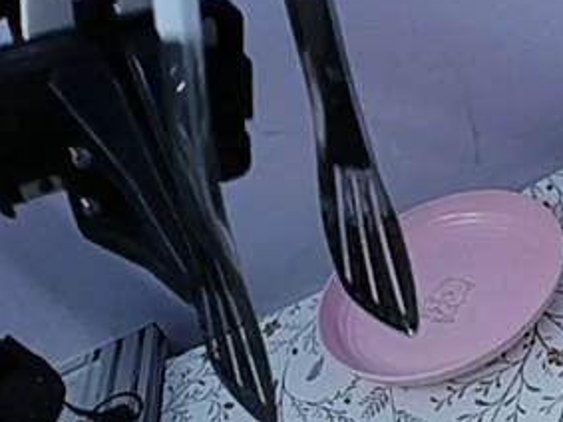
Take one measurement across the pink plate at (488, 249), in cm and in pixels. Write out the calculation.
Actual size ≈ 19.1 cm
Edges: (353, 370), (544, 205)
Apparent size = √((544 - 353)² + (370 - 205)²) = 252 px
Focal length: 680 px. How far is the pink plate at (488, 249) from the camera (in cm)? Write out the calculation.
Distance from the camera = focal length × actual size / apparent size = 680 × 19.1 / 252 = 51.5 cm
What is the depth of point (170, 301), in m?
0.658
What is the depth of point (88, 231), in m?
0.215
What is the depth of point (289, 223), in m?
0.645
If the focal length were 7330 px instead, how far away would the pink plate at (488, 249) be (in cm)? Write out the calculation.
Distance from the camera = focal length × actual size / apparent size = 7330 × 19.1 / 252 = 555.6 cm
